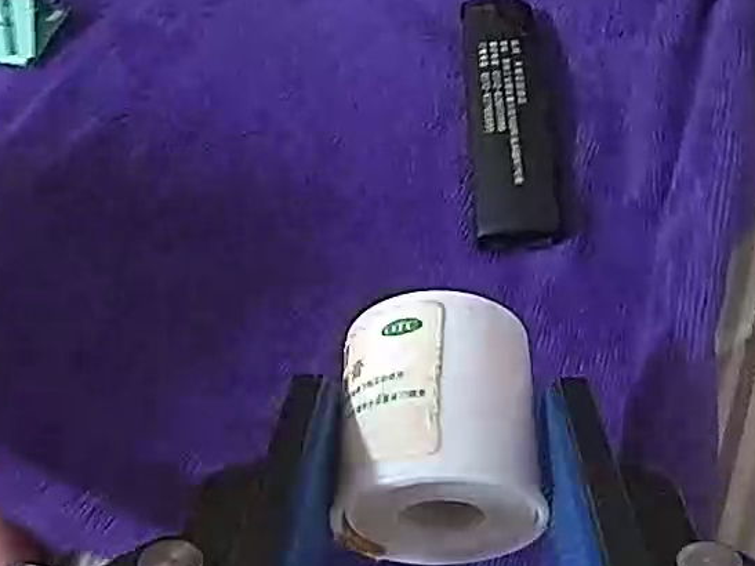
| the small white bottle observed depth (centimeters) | 10.3 |
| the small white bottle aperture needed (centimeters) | 2.5 |
